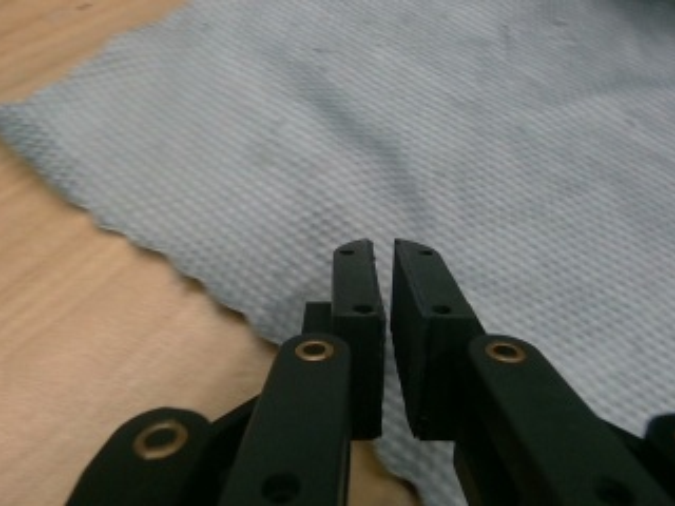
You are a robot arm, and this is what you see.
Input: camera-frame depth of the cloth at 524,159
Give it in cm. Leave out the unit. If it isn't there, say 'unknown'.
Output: 14.1
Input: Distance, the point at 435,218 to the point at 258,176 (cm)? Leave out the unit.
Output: 5.1
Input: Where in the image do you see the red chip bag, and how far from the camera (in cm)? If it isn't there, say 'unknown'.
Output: unknown
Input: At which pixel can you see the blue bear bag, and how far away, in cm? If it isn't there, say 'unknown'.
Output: unknown
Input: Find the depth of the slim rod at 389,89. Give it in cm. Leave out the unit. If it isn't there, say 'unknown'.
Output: unknown
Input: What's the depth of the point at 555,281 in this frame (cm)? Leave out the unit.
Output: 11.4
